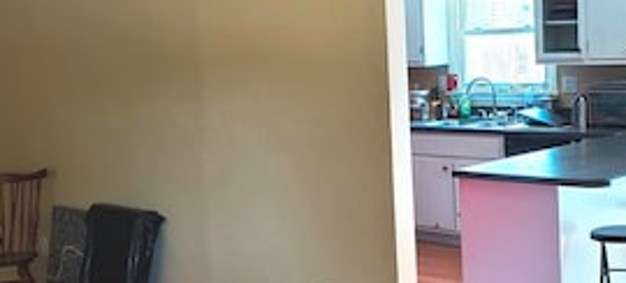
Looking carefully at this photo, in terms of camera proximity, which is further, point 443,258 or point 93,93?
point 443,258

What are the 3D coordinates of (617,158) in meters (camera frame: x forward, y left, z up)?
(5.34, -1.48, -0.08)

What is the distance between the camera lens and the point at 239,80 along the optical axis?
4.98 meters

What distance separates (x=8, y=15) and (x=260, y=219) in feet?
7.43

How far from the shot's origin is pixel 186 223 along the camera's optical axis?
5392 mm

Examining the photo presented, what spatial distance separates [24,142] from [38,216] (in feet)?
1.42

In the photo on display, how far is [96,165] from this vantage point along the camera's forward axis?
5910mm

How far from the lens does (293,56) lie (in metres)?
4.72

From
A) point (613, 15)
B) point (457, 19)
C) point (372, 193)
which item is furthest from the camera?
point (457, 19)

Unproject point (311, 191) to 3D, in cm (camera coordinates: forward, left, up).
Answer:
(474, 0, -21)

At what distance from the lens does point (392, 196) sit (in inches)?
173

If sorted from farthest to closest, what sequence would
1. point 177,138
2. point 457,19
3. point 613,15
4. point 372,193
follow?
point 457,19 → point 613,15 → point 177,138 → point 372,193

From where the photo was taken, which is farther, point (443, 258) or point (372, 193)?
point (443, 258)

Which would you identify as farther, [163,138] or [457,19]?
[457,19]

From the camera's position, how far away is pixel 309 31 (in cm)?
463

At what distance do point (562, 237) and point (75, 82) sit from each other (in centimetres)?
267

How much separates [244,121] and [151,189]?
2.68 ft

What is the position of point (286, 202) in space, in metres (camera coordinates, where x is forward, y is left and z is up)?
(4.87, 0.12, -0.27)

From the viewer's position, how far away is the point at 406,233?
14.6 ft

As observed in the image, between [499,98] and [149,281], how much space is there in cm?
321

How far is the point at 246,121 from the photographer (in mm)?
4982

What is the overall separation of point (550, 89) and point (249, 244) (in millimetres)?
3153

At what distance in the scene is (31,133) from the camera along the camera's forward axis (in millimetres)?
6344
